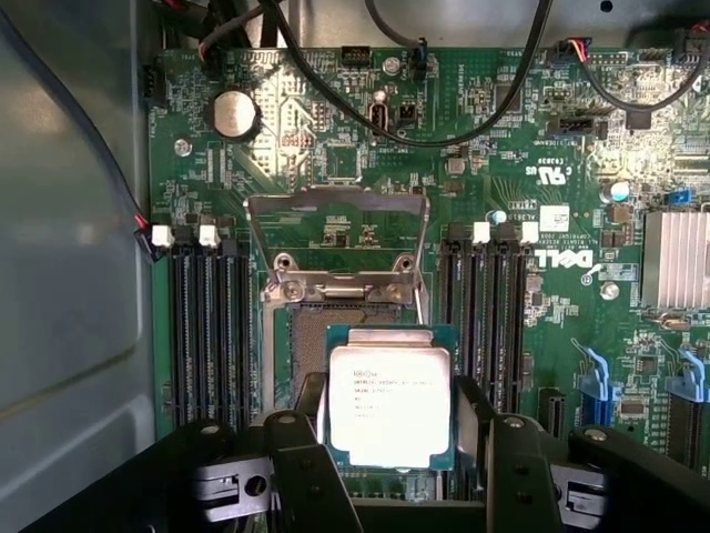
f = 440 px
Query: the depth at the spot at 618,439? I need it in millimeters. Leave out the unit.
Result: 100
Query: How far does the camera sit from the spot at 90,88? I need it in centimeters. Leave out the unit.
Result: 16.1
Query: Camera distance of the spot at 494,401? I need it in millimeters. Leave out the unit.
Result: 200
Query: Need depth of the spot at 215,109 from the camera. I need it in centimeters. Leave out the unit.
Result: 19.3
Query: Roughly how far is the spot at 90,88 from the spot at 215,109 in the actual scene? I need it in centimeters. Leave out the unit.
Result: 4.9
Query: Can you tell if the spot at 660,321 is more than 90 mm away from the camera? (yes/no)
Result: Yes
